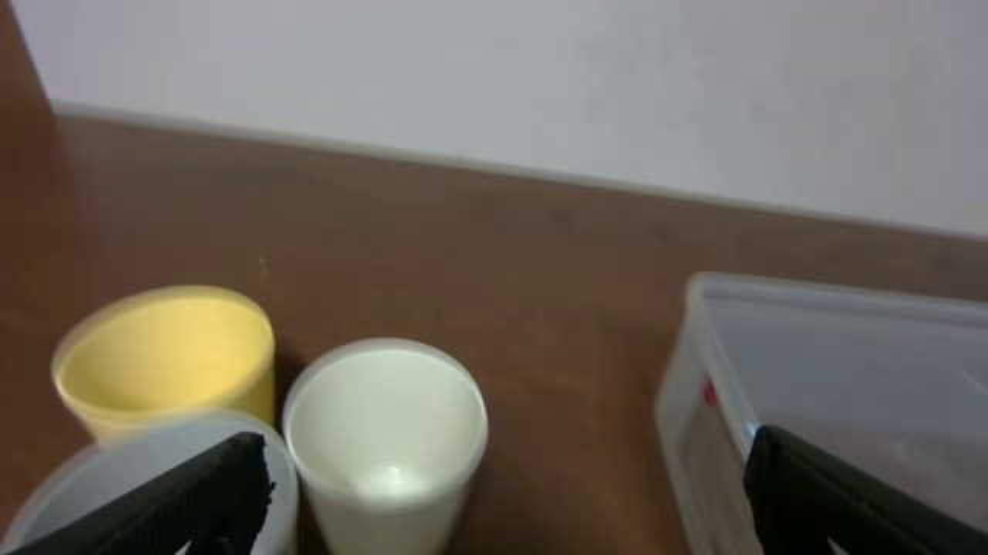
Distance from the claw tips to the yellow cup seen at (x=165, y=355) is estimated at 21.3 centimetres.
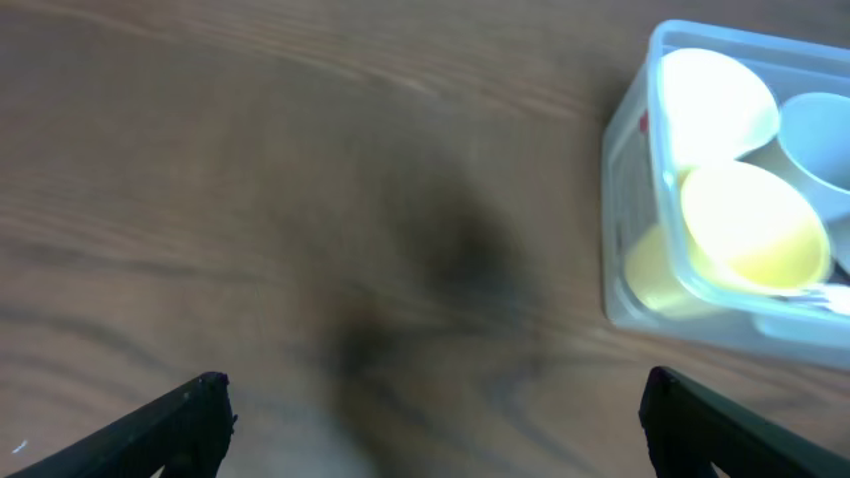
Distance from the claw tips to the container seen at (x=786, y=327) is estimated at 19.6 centimetres.
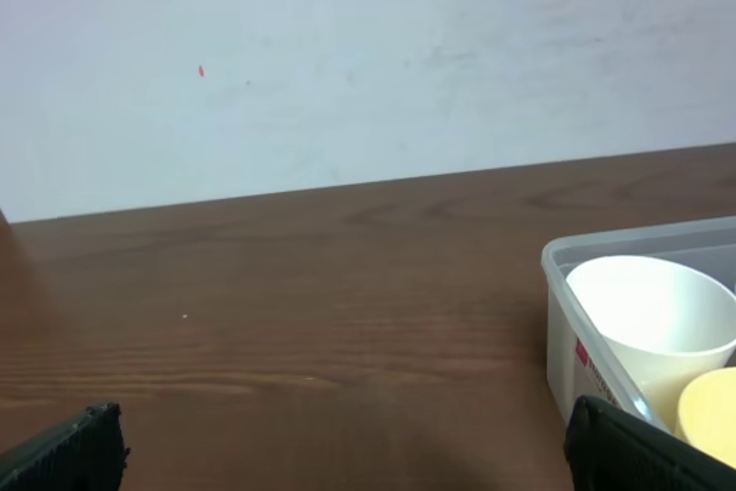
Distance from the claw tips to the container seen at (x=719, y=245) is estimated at 27.5 centimetres.
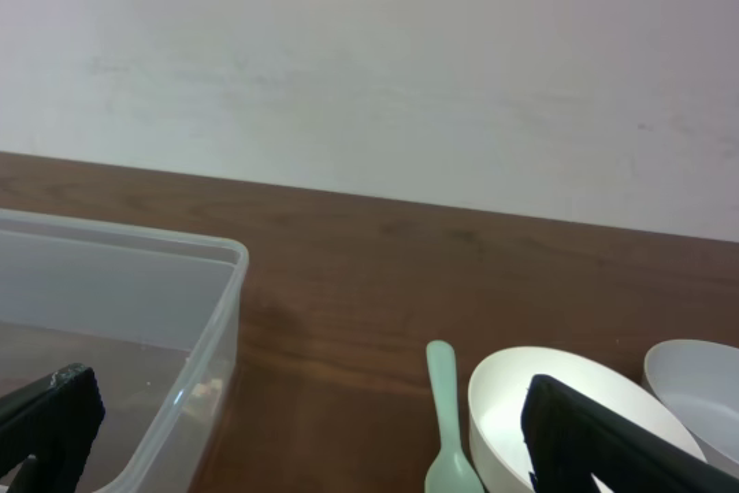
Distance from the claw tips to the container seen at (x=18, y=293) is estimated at 32.9 centimetres.
